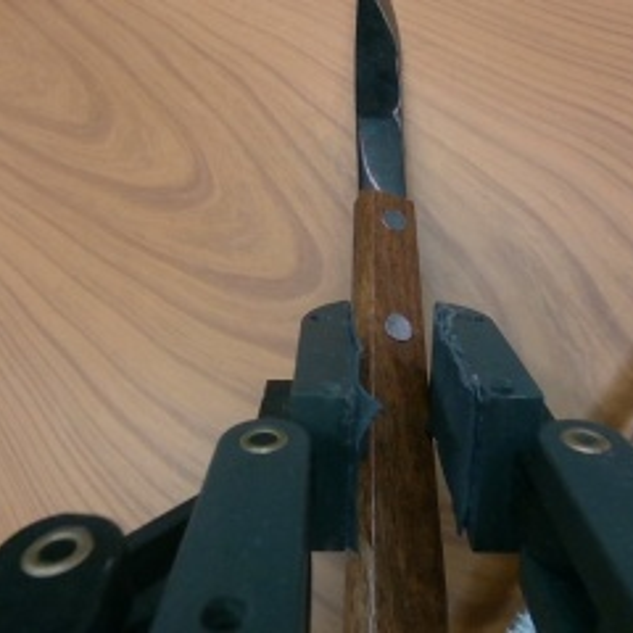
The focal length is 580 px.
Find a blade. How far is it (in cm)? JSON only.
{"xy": [378, 38], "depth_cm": 16.8}
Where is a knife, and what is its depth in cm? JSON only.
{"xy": [394, 573], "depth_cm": 7.2}
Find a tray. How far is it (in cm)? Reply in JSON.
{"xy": [72, 164], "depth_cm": 18.1}
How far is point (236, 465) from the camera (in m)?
0.064
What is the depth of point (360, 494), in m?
0.081
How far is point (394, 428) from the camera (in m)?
0.086
